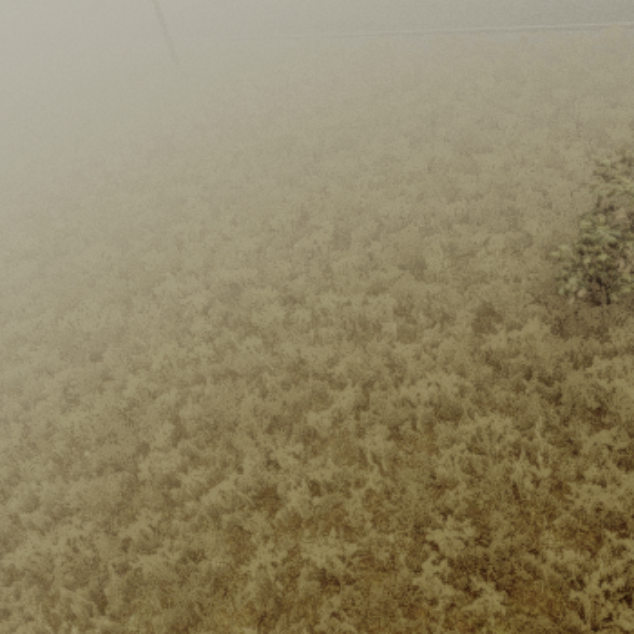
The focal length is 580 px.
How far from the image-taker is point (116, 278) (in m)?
13.5

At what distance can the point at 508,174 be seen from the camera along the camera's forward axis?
496 inches

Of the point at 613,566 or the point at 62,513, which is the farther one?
the point at 62,513

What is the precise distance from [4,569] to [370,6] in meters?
30.1

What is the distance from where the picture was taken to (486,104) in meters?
16.7

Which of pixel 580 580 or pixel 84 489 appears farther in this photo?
pixel 84 489

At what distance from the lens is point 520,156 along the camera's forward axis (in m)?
14.0

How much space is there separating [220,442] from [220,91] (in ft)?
57.6

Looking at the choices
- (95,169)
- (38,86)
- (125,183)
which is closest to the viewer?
(125,183)

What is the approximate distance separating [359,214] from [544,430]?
283 inches

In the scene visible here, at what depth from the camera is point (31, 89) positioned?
3184 centimetres

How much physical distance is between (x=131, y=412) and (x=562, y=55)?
55.9ft

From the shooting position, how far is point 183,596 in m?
6.87

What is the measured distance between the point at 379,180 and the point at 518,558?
389 inches

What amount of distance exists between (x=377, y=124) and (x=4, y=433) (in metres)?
13.4

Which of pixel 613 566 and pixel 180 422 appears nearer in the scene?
pixel 613 566

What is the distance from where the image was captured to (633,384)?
8.58m

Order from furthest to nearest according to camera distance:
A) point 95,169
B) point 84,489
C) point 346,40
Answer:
point 346,40
point 95,169
point 84,489

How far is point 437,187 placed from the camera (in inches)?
517

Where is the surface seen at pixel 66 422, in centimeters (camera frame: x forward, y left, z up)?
(959, 418, -172)

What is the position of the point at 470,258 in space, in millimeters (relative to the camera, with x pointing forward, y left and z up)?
(11533, -2992, 1208)

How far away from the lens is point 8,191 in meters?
18.6

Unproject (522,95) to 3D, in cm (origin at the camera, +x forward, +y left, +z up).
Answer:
(1721, -612, 670)
